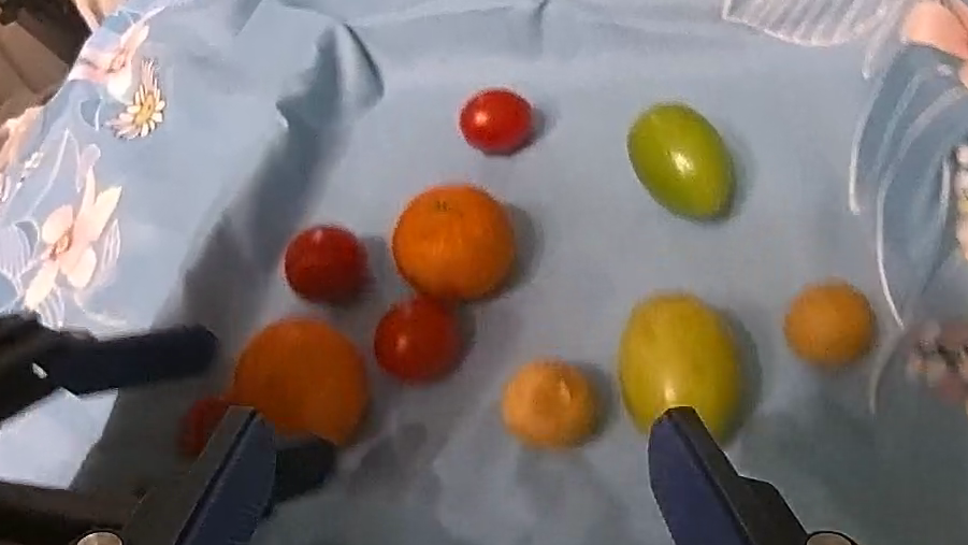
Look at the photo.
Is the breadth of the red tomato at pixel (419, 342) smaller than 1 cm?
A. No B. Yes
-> A
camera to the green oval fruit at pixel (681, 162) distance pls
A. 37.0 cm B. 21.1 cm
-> B
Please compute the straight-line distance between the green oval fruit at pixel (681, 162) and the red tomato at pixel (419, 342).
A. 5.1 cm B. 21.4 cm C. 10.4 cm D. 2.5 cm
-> C
